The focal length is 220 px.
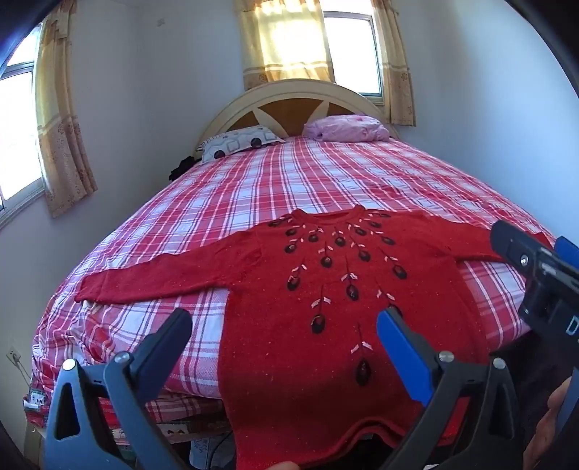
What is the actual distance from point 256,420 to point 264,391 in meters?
0.05

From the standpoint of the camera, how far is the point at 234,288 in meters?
0.32

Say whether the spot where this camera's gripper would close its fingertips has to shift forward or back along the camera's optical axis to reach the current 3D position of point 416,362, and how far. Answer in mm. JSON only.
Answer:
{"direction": "back", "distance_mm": 64}

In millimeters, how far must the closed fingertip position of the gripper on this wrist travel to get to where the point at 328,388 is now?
145

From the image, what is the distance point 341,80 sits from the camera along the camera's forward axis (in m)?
1.53

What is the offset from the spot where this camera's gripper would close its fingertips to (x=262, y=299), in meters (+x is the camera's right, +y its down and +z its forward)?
(-0.029, 0.039, 0.174)

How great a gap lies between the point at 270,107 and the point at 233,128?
15.17 inches

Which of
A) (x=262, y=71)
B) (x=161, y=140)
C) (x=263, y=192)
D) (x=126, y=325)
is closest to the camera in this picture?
(x=126, y=325)

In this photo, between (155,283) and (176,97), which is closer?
(155,283)

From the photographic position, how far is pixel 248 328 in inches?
10.46

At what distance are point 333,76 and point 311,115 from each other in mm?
440

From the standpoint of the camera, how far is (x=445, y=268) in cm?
27.7

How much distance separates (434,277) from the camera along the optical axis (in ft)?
0.90

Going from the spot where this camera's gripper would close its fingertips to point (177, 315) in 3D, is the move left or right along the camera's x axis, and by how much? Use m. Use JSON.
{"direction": "left", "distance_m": 0.051}

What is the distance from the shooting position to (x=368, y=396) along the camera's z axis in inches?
7.62

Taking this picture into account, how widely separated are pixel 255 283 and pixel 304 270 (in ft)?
0.26

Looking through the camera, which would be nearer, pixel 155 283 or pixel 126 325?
pixel 126 325

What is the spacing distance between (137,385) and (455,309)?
33.4 cm

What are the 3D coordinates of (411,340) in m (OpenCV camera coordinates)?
(0.055, 0.040, 0.077)

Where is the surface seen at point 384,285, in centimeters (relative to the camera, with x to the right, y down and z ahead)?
(14.2, 5.5, 28.6)

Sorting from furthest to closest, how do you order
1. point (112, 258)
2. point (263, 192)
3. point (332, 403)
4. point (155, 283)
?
point (263, 192)
point (112, 258)
point (155, 283)
point (332, 403)

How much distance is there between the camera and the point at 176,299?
0.33 m

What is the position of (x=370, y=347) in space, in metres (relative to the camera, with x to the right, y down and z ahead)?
(0.099, 0.114, 0.217)

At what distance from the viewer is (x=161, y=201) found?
0.78 metres

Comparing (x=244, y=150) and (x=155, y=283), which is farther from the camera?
(x=244, y=150)

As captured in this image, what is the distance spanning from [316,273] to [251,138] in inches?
54.71

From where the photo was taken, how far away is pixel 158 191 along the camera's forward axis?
187.5 centimetres
